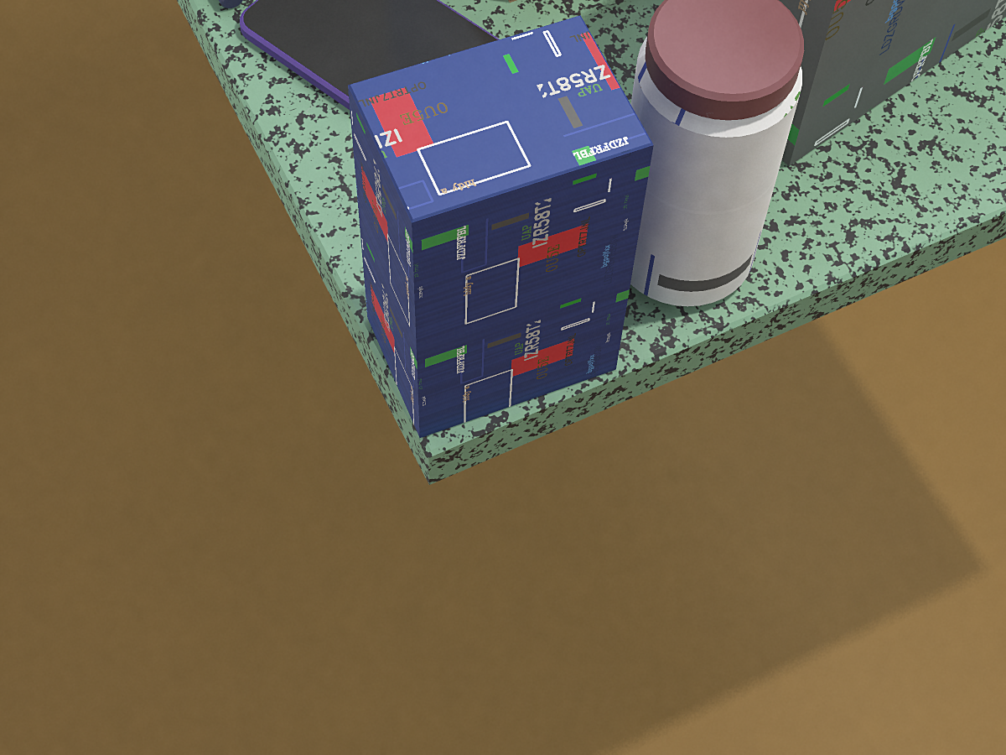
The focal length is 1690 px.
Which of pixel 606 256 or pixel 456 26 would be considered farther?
pixel 456 26

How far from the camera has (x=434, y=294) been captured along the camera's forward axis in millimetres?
621

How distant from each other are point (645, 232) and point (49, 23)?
1.302 metres

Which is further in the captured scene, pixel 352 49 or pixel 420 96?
pixel 352 49

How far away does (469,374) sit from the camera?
2.241 ft

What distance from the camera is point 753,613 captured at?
1.522 meters

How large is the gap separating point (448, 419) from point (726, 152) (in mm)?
162

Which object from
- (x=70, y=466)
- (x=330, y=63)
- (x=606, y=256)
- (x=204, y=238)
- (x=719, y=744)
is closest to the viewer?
(x=606, y=256)

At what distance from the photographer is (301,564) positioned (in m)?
1.535

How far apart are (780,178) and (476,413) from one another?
191 mm

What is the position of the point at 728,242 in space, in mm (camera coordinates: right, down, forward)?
(94, -56, 704)

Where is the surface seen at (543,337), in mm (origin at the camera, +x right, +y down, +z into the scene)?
(16, -16, 682)

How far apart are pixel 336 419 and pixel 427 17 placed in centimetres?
82.8

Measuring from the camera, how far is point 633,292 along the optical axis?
75.3 cm

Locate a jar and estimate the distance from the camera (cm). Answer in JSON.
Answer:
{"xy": [712, 140], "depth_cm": 64.1}

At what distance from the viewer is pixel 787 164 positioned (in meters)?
0.789

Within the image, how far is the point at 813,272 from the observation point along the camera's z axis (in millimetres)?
761

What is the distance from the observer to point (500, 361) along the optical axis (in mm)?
685
